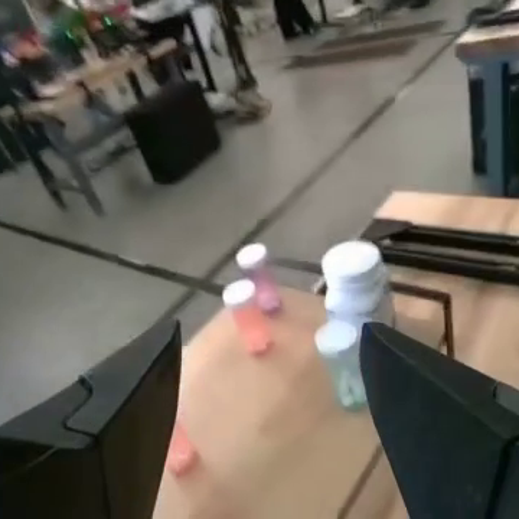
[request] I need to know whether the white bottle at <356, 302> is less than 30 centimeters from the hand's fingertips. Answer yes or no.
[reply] yes
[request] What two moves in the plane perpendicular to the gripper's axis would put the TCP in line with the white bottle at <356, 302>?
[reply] right 6.9 centimeters, down 7.4 centimeters
